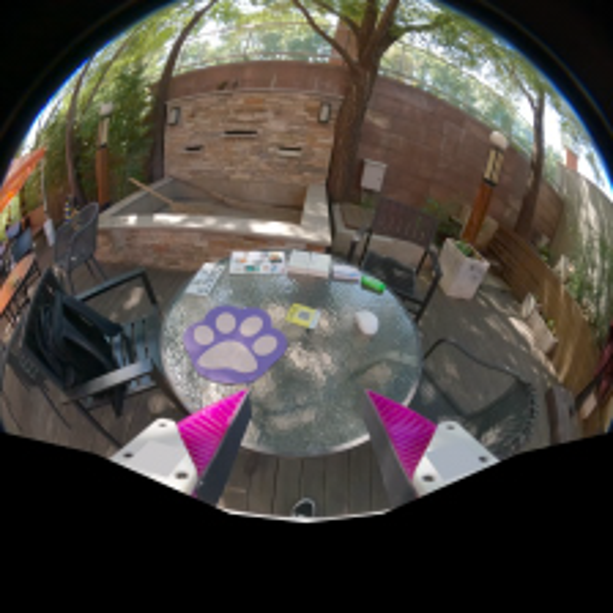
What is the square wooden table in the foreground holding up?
The table is round and glass-topped; it holds a mat and several small items.
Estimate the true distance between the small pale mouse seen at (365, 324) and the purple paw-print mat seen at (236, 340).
14.3 in
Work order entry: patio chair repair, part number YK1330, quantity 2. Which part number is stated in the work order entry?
YK1330
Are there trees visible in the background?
Yes, there are.
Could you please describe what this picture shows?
The picture shows an outdoor patio with chairs around a table bearing assorted small items, viewed from above a gripper with pink fingers, with a stone wall and trees behind.
